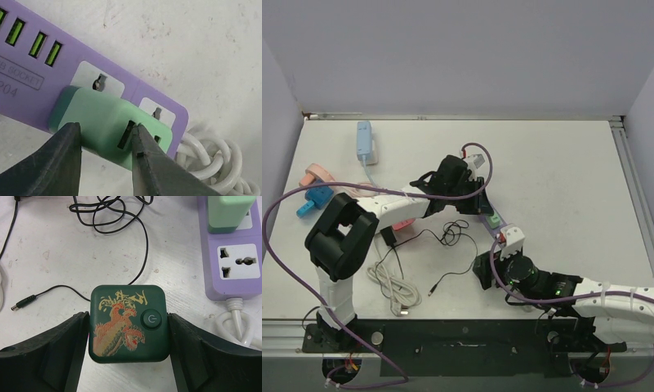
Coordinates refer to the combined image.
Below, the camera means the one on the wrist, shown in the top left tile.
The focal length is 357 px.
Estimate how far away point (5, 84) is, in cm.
15.8
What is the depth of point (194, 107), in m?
0.291
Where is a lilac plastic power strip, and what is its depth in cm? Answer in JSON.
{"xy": [9, 64], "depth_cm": 15.8}
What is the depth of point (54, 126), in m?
0.172
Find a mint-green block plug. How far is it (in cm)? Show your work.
Position in the image: (108, 122)
Endpoints: (97, 154), (124, 100)
Span in pixels = √((124 - 97)² + (154 - 100)²) = 60 px
Actual span ≈ 2.6 cm
Depth = focal length × actual span / span in pixels = 357 × 2.6 / 60 = 15.5 cm
